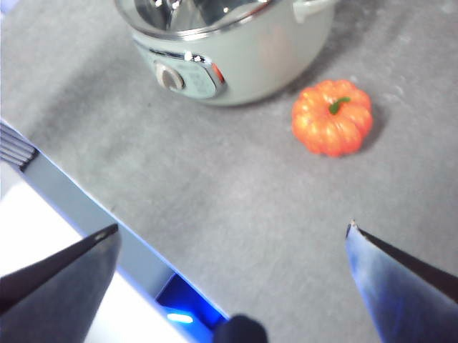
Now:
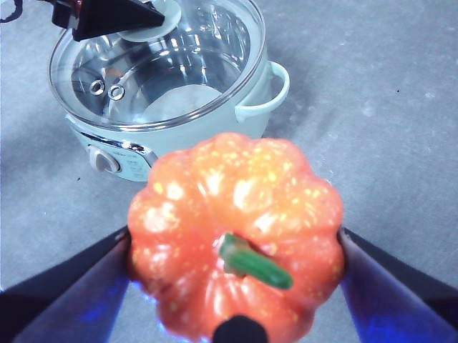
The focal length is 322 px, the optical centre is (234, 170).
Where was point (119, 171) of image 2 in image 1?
[183, 87]
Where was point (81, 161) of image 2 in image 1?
[150, 88]
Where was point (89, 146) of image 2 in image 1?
[154, 63]
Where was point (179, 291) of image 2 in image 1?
moved
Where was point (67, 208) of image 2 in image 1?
[142, 130]
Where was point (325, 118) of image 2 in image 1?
[396, 20]
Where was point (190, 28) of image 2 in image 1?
out of view
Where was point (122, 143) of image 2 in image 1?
[183, 54]
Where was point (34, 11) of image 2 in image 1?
out of view
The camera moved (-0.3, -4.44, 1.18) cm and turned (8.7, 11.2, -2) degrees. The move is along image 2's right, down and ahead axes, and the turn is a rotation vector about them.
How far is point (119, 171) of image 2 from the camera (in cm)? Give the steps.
In image 1: (183, 87)
Lens distortion: small
Without the rotation = (183, 87) rotated by (-8.7, -11.2, 2) degrees = (120, 132)
Disparity in y = 132 − 171 = -39 px
Pixels from centre = 132 − 170 = -38 px
Depth = (focal length × move down − pixels from centre × move ahead) / disparity = (322 × (-4.44) − (-38) × 1.18) / (-39) = (-1429.68 − (-44.84)) / (-39) = -1384.84 / (-39) = 35.5 cm
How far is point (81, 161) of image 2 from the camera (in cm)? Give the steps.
In image 1: (150, 88)
Lens distortion: small
Without the rotation = (150, 88) rotated by (-8.7, -11.2, 2) degrees = (84, 131)
Disparity in y = 131 − 161 = -30 px
Pixels from centre = 131 − 170 = -39 px
Depth = (focal length × move down − pixels from centre × move ahead) / disparity = (322 × (-4.44) − (-39) × 1.18) / (-30) = (-1429.68 − (-46.02)) / (-30) = -1383.66 / (-30) = 46.1 cm
